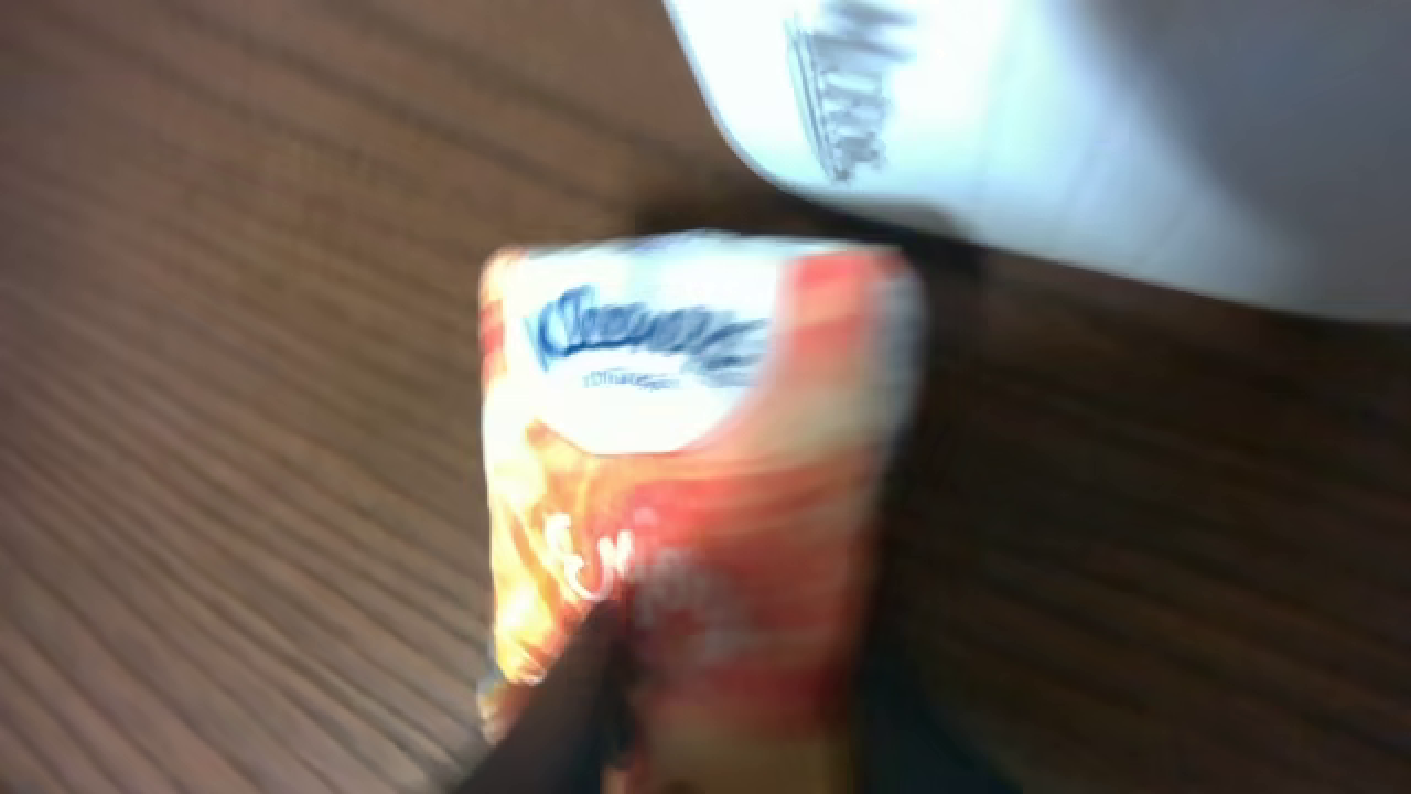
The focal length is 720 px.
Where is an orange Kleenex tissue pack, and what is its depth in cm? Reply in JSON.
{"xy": [697, 373], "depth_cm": 7.7}
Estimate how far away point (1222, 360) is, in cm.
8.9
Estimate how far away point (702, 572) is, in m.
0.076
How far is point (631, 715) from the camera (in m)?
0.077
